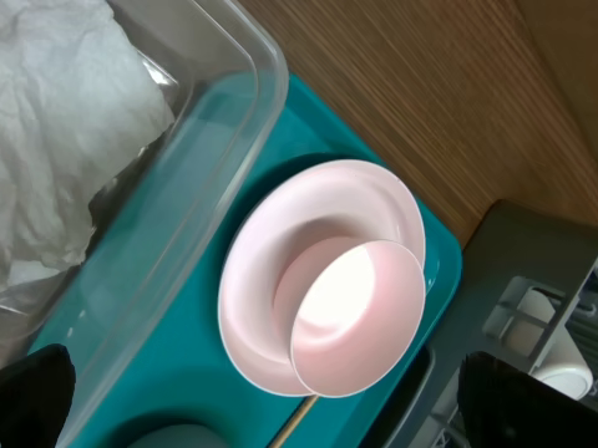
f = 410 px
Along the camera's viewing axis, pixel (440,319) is 39.8cm out.
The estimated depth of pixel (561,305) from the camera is 34.4cm.
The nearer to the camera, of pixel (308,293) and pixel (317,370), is pixel (308,293).
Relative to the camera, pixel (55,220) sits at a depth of 19.5cm.
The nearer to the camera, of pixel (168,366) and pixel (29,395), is pixel (29,395).
